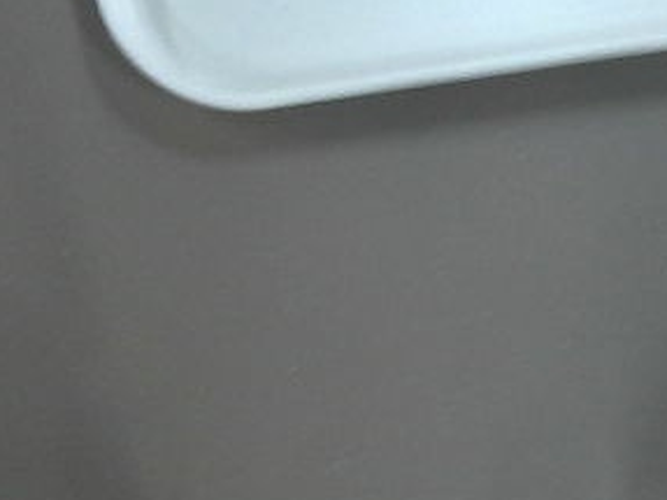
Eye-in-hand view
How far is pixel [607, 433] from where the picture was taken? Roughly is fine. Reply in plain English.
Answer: Relative to the camera, pixel [607, 433] sits at a depth of 26 cm.
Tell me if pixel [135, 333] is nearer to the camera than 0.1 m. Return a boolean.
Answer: False
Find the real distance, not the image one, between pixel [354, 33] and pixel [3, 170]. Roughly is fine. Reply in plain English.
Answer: The estimated distance from pixel [3, 170] to pixel [354, 33] is 9 cm.
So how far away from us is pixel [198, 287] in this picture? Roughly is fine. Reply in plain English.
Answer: Pixel [198, 287] is at a depth of 26 cm.
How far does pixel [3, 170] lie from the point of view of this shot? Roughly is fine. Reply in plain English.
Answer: The camera is separated from pixel [3, 170] by 26 cm.
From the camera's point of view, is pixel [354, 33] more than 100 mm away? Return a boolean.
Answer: True
